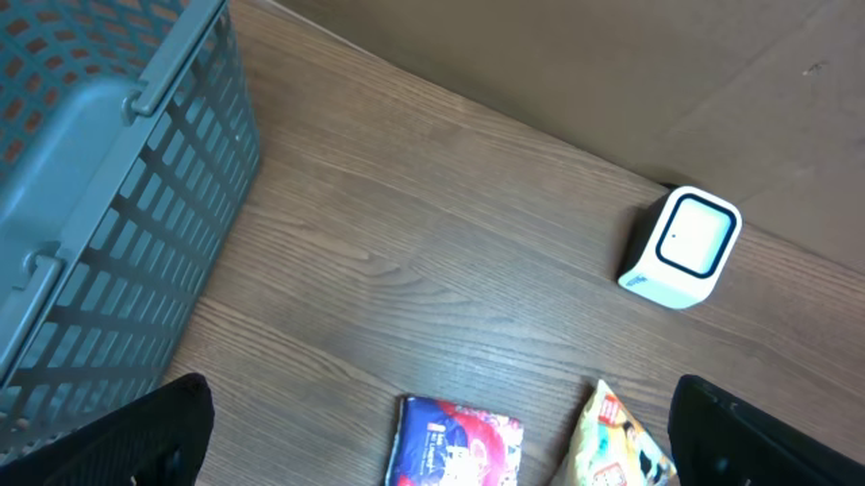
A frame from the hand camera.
<question>L/R offset to the grey basket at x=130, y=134 from the tips? No need to be exact. Say it as you would aloud.</question>
<answer>Eighteen centimetres to the left.</answer>
<question>Along the line the hand is pointing, how far ahead of the fingertips does the grey basket lie? No need to be exact. Say it as you would aloud.</question>
<answer>Eighteen centimetres.</answer>
<question>State the up/down offset of the grey basket from the gripper's pointing line in the gripper frame. No need to be exact. Say it as you would aloud.</question>
<answer>Two centimetres up.</answer>
